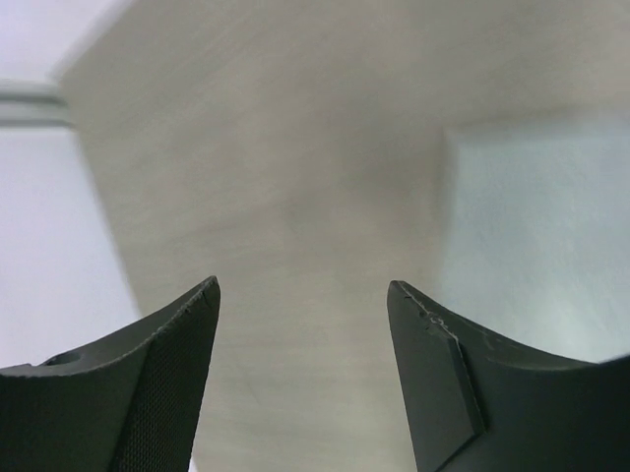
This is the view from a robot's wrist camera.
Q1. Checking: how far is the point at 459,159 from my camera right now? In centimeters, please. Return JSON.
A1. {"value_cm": 16.4}

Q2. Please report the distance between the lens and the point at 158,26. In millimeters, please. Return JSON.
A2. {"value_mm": 242}

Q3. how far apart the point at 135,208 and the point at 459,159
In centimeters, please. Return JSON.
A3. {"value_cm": 25.1}

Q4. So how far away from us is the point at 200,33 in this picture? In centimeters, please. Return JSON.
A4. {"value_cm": 22.5}

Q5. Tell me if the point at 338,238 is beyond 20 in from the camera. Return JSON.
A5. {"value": false}

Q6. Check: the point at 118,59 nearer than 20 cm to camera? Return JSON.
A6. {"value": false}

